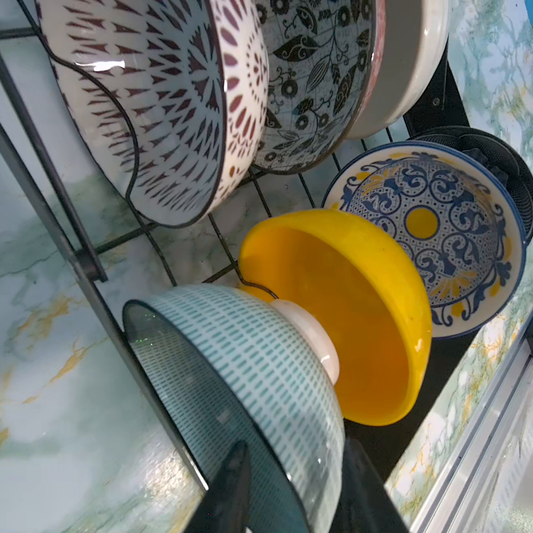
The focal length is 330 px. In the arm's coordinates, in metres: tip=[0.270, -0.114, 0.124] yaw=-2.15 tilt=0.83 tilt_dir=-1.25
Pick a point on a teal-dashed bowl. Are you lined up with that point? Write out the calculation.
Teal-dashed bowl: at (238, 362)
Spot straight below the gripper: (290, 459)
Gap right in the picture ≈ -0.013 m
Gap up in the picture ≈ 0.026 m
Picture right, in the arm's axes = (cos(yaw), sin(yaw)) = (cos(-2.15), sin(-2.15)) = (-0.547, -0.837)
Picture up, in the arm's axes = (-sin(yaw), cos(yaw)) = (0.837, -0.547)
Move = gap right · picture right + gap up · picture up = -0.013 · (-0.547, -0.837) + 0.026 · (0.837, -0.547) = (0.029, -0.003) m
New position = tip + move = (0.270, -0.114) + (0.029, -0.003) = (0.299, -0.117) m
Length of the move = √(0.029² + (-0.003)²) = 0.029 m
Lined up (within 0.02 m)? 0.029 ≥ 0.02, so no
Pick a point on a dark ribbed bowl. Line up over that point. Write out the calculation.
Dark ribbed bowl: at (515, 166)
Spot straight below the gripper: (290, 459)
Gap right in the picture ≈ 0.175 m
Gap up in the picture ≈ 0.130 m
Picture right, in the arm's axes = (cos(yaw), sin(yaw)) = (cos(-2.15), sin(-2.15)) = (-0.547, -0.837)
Picture up, in the arm's axes = (-sin(yaw), cos(yaw)) = (0.837, -0.547)
Move = gap right · picture right + gap up · picture up = 0.175 · (-0.547, -0.837) + 0.130 · (0.837, -0.547) = (0.013, -0.218) m
New position = tip + move = (0.270, -0.114) + (0.013, -0.218) = (0.283, -0.332) m
Length of the move = √(0.013² + (-0.218)²) = 0.218 m
Lined up before the move (within 0.02 m)? 0.218 ≥ 0.02, so no
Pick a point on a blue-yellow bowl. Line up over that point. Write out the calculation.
Blue-yellow bowl: at (459, 236)
Spot straight below the gripper: (290, 459)
Gap right in the picture ≈ 0.162 m
Gap up in the picture ≈ 0.093 m
Picture right, in the arm's axes = (cos(yaw), sin(yaw)) = (cos(-2.15), sin(-2.15)) = (-0.547, -0.837)
Picture up, in the arm's axes = (-sin(yaw), cos(yaw)) = (0.837, -0.547)
Move = gap right · picture right + gap up · picture up = 0.162 · (-0.547, -0.837) + 0.093 · (0.837, -0.547) = (-0.011, -0.186) m
New position = tip + move = (0.270, -0.114) + (-0.011, -0.186) = (0.259, -0.300) m
Length of the move = √((-0.011)² + (-0.186)²) = 0.186 m
Lined up before the move (within 0.02 m)? 0.186 ≥ 0.02, so no
